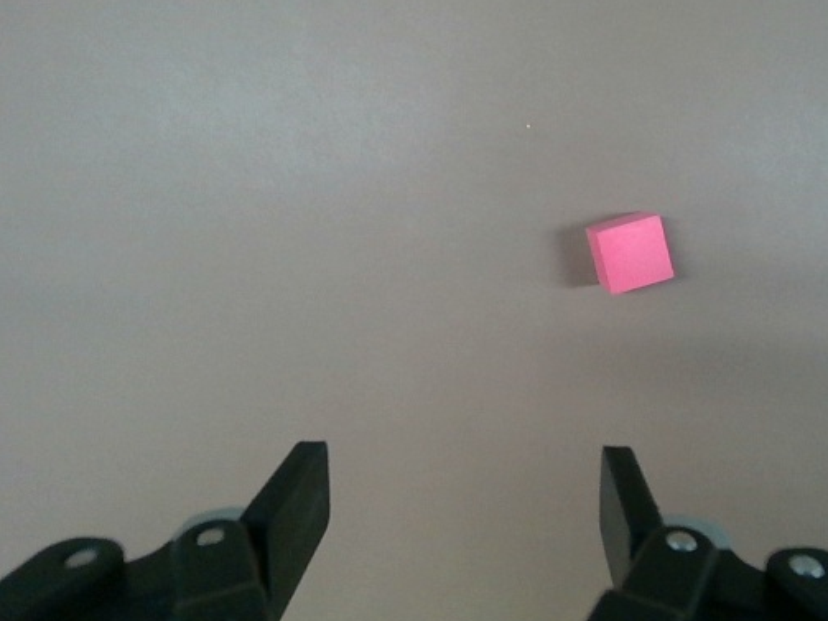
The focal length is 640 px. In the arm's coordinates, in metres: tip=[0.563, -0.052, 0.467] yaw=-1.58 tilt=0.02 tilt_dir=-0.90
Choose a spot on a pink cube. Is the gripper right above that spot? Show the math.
Pink cube: pixel (627, 246)
Spot straight below the gripper: (486, 281)
Error right in the image ≈ 0.130 m
Error up in the image ≈ 0.036 m
Image right, in the arm's axes = (cos(yaw), sin(yaw)) = (cos(-1.58), sin(-1.58)) = (-0.009, -1.000)
Image up, in the arm's axes = (-sin(yaw), cos(yaw)) = (1.000, -0.009)
Move = error right × image right + error up × image up = 0.130 × (-0.009, -1.000) + 0.036 × (1.000, -0.009) = (0.035, -0.130) m
New position = tip + move = (0.563, -0.052) + (0.035, -0.130) = (0.598, -0.182) m
Length of the move = √(0.035² + (-0.130)²) = 0.135 m
Lined up (within 0.02 m)? 0.135 ≥ 0.02, so no
